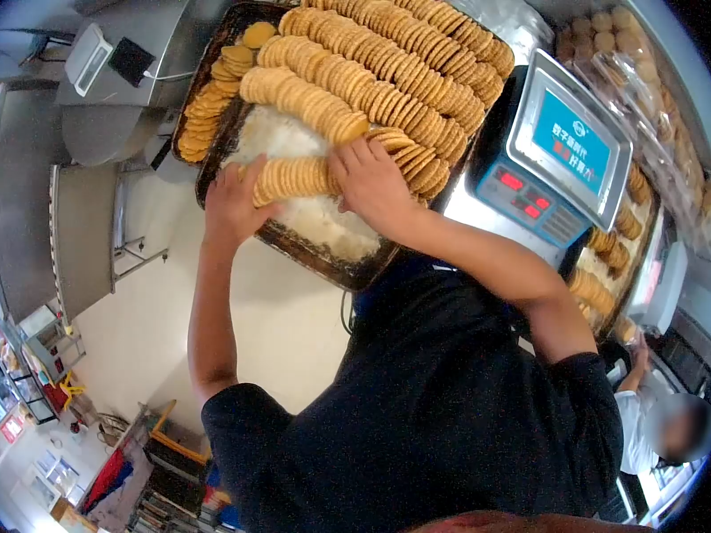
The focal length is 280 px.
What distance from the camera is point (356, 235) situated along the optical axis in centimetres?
52.8

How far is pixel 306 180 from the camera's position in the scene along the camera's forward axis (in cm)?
43.9

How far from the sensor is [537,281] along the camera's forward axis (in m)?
0.306

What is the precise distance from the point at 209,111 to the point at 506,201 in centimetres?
66.4

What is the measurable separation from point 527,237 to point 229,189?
2.236ft

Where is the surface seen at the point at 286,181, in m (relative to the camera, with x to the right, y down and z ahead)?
(-0.116, -0.143, 0.438)

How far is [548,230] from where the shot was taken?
0.546m

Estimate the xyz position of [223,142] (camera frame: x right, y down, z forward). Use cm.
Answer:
(-25.6, -24.5, 45.4)

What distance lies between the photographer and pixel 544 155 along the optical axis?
42.1 centimetres

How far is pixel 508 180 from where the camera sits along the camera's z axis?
490mm

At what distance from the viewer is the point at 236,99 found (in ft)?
1.370

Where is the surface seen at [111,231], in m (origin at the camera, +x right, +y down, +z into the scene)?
(-1.175, -0.166, 0.930)

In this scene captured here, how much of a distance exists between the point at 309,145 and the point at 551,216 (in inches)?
22.00

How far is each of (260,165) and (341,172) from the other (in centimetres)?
15.6

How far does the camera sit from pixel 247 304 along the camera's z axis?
1501mm

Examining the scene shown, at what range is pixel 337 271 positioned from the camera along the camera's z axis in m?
0.552
